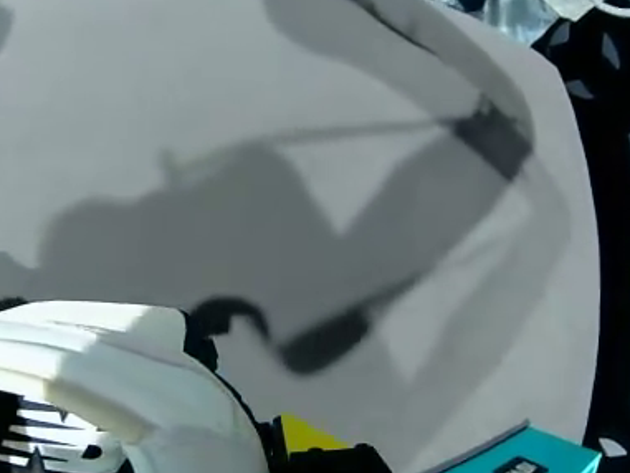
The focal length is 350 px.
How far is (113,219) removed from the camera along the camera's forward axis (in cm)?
24.3

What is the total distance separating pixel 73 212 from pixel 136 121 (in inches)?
3.63

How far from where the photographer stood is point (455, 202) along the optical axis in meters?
0.37

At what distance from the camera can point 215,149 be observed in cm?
27.9

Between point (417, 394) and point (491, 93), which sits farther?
point (491, 93)

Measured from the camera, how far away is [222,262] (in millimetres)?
270

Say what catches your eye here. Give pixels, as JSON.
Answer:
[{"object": "shoe", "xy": [0, 455]}]

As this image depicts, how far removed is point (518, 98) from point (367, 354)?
17.79 inches

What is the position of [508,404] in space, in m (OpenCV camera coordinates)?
(0.268, 0.209, 0.377)

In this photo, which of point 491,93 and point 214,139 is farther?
point 491,93

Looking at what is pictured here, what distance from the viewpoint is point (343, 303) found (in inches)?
11.94

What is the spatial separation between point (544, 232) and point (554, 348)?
0.17 meters

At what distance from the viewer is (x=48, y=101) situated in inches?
9.04

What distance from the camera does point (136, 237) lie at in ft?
0.81

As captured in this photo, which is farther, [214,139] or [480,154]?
[480,154]

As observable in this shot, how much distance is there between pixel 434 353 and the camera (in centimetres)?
33.5

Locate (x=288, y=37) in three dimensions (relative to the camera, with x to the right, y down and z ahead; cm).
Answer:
(-2.0, -20.6, 31.8)

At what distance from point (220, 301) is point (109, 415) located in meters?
0.20
